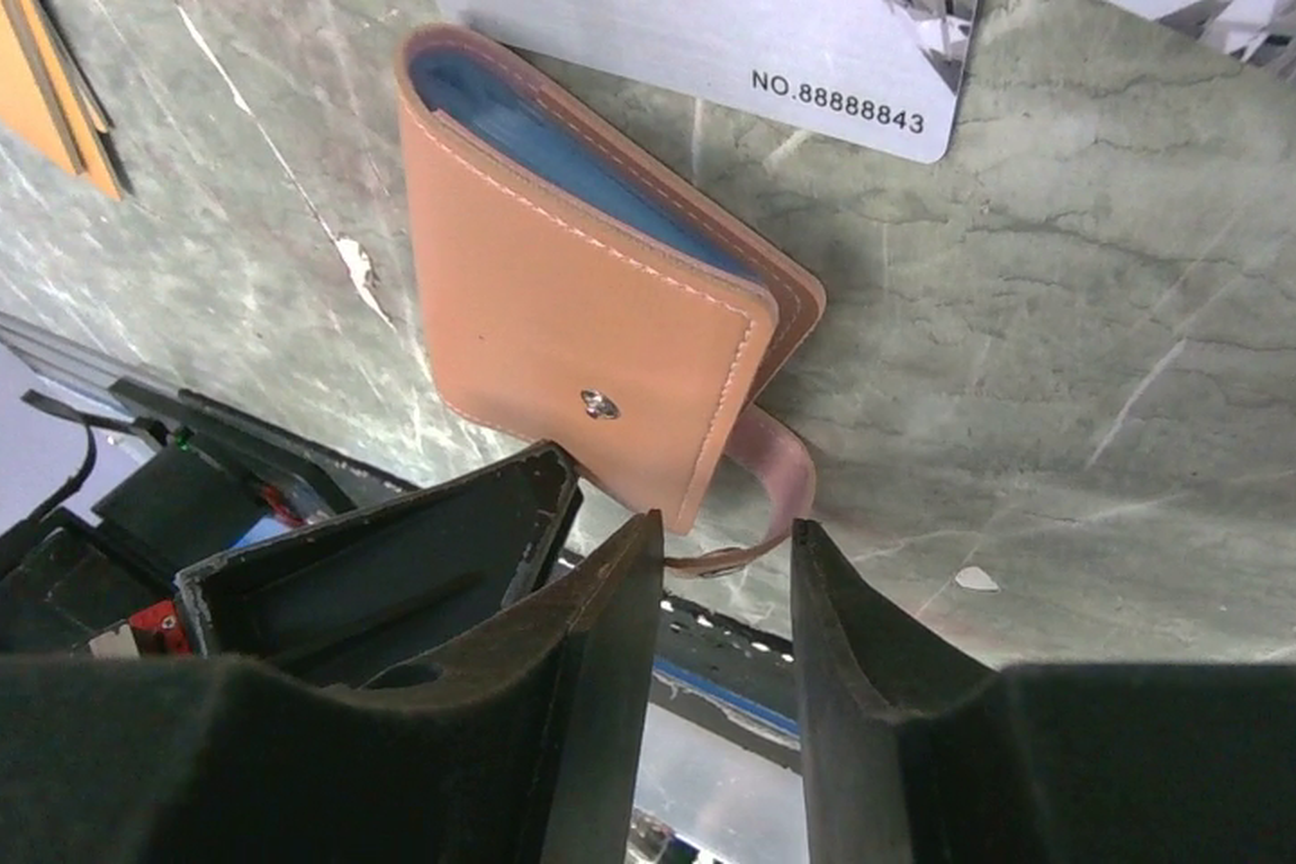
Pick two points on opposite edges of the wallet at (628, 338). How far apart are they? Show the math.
Physical size ≈ 9.6 cm
Opposite edges: (405, 172), (815, 478)
Size in pixels = √((815 − 405)² + (478 − 172)²) = 512 px
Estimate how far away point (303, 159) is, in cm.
18.3
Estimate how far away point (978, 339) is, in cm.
12.2
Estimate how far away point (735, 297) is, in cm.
11.4
